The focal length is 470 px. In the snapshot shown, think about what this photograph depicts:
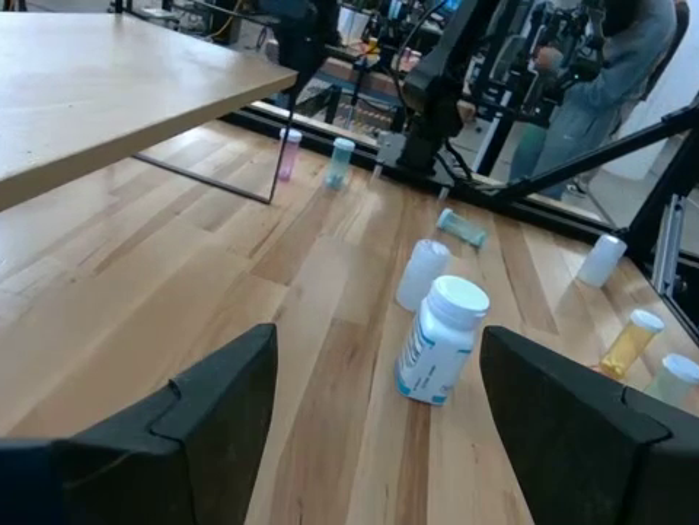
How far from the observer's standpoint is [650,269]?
70.4cm

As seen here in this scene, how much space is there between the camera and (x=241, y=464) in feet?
0.258

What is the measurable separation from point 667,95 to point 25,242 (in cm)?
375.1

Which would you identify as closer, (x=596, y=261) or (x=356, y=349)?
(x=356, y=349)

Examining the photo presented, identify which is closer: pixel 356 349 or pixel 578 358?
pixel 356 349

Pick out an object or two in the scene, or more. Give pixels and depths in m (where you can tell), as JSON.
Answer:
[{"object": "white jar", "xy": [437, 339], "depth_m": 0.308}, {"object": "person", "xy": [597, 73]}]

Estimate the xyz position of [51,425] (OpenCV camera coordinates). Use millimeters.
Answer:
(-158, 86, 245)

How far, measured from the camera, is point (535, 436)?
0.271 feet

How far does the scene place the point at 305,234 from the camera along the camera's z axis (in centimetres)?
50.4

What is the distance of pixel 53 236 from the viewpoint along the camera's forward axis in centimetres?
37.7

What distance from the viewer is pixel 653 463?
2.22 inches

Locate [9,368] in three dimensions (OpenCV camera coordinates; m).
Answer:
(-0.196, 0.061, 0.266)

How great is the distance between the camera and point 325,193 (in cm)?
61.3

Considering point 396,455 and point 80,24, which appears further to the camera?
point 80,24

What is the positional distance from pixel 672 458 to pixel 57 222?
44.9 cm

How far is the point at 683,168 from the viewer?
0.669 meters

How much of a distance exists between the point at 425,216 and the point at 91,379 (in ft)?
1.525

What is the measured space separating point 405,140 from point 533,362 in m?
0.691
